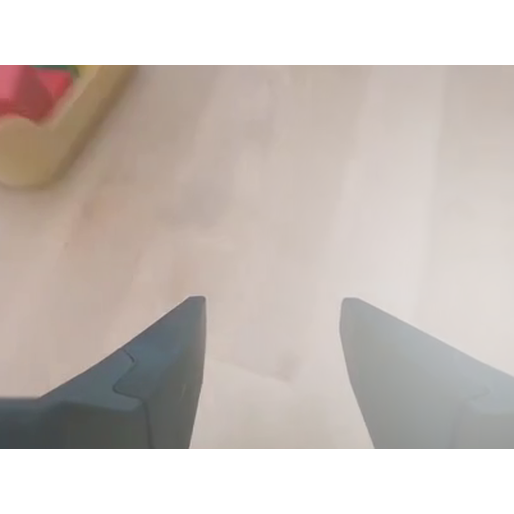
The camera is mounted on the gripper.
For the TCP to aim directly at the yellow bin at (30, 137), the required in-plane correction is 11.7 cm left and 3.7 cm up.
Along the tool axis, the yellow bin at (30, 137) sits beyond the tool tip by 12.1 cm.
